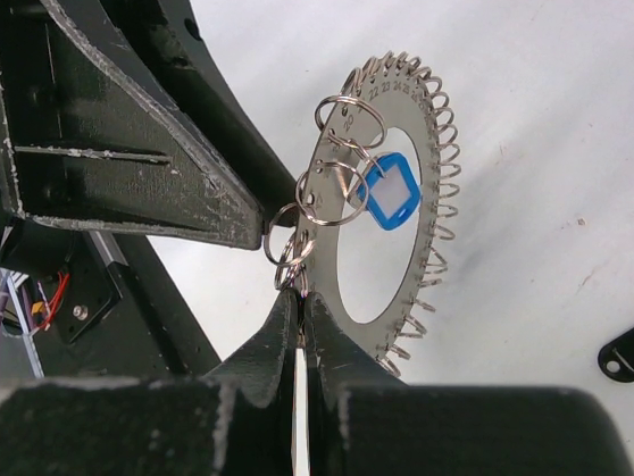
The blue key at pixel 390,192 lies at roughly 7 in from the camera.
The distance from the camera to the black tag at pixel 631,349 is 9 in.
A straight line from the blue key at pixel 390,192 to the black tag at pixel 631,349 would be 7 in long.
Judging by eye, pixel 424,376 is 11 in from the camera.
The vector from pixel 356,272 to pixel 294,151 has a length of 5 in.
Out of pixel 131,189 and pixel 364,232, closest to the camera is pixel 131,189.
